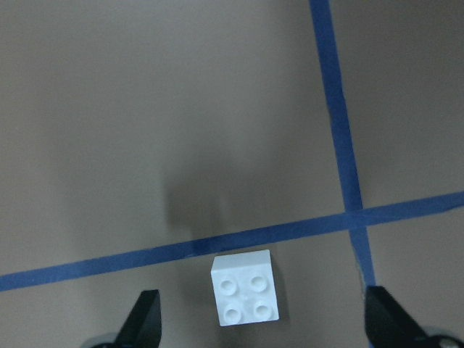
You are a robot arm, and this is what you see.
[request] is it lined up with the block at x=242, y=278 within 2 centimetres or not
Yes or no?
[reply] Yes.
